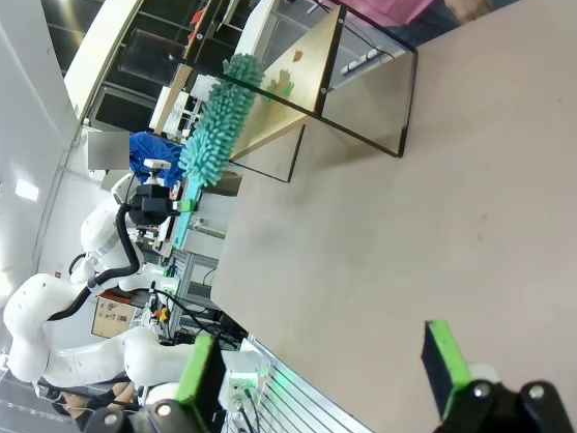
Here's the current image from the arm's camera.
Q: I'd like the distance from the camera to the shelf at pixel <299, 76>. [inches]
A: 22.3 in
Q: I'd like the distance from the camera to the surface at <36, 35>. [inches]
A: 91.1 in
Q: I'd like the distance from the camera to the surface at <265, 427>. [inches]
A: 33.3 in
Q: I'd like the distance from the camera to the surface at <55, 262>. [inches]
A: 175.3 in
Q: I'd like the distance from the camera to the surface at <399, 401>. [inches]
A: 15.8 in
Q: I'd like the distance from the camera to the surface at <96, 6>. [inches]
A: 158.1 in
